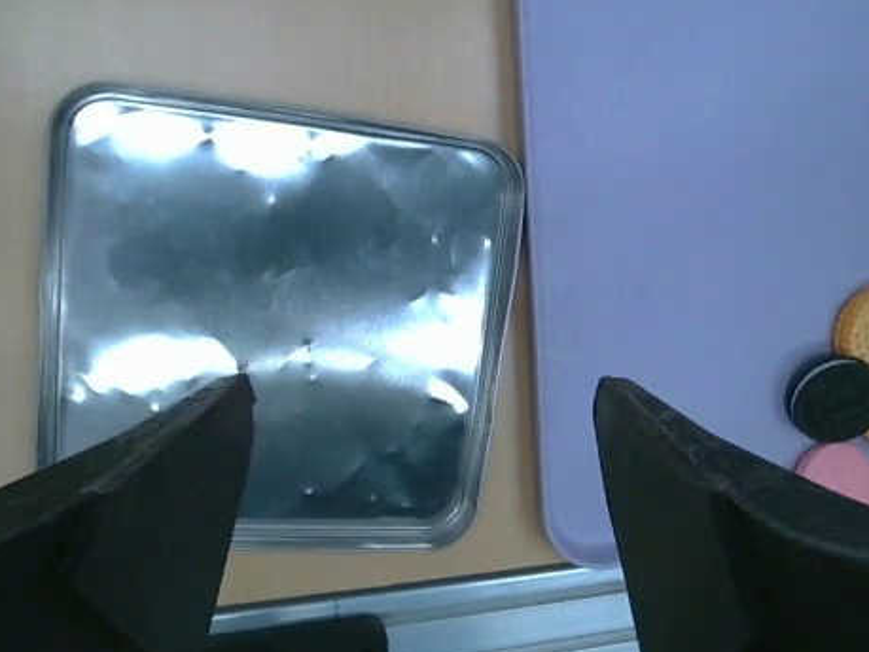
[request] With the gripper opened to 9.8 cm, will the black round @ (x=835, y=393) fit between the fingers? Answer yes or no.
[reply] Yes.
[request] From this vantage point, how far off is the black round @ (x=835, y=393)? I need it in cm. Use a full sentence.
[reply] Relative to the camera, the black round @ (x=835, y=393) sits at a depth of 36.0 cm.
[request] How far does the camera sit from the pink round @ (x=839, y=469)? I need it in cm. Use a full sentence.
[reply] As far as I can tell, the pink round @ (x=839, y=469) is 37.8 cm from the camera.
